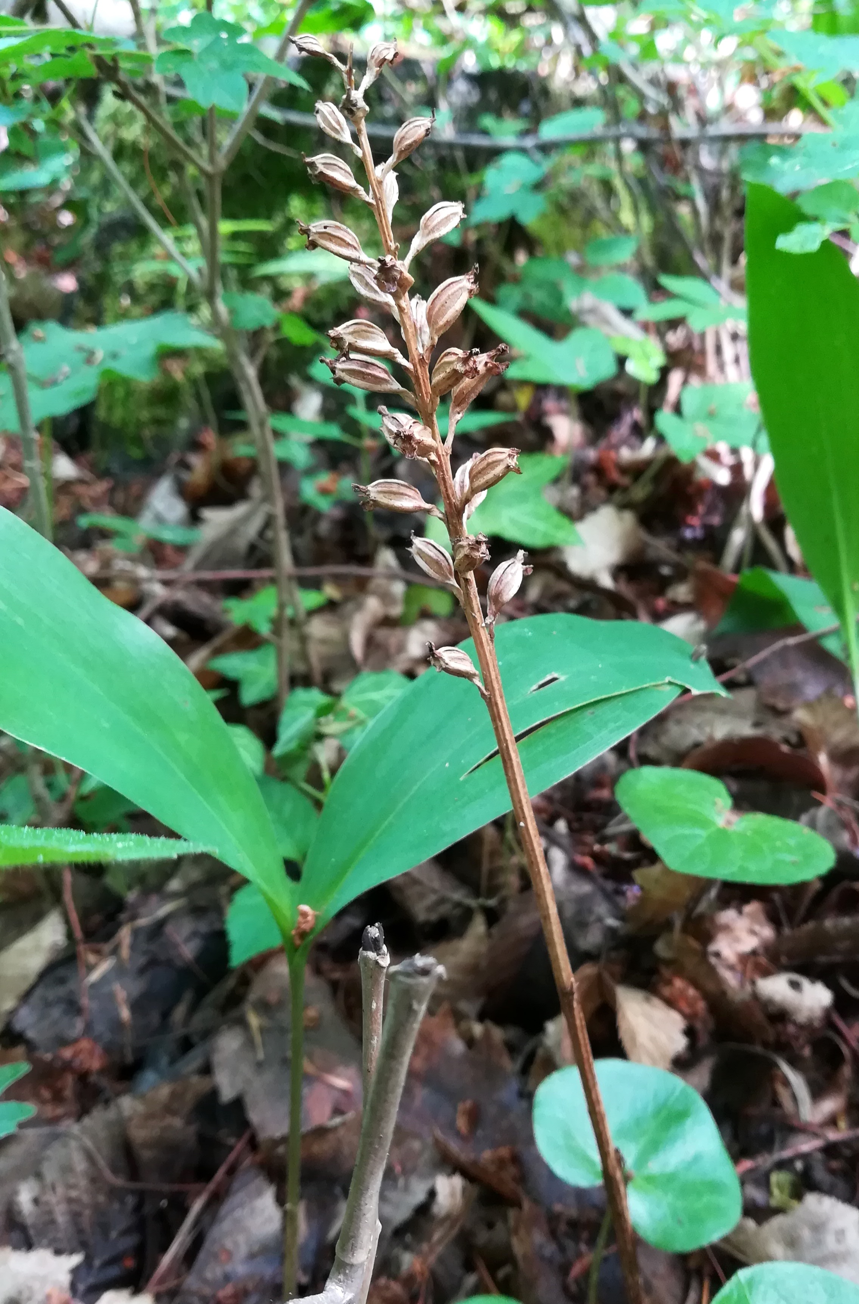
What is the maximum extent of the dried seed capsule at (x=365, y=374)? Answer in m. About 0.015 m
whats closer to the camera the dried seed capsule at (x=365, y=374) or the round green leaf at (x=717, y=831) The dried seed capsule
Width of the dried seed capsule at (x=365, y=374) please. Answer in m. About 0.005 m
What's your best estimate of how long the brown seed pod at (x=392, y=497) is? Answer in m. About 0.014 m
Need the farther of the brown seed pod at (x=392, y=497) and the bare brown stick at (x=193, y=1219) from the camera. The bare brown stick
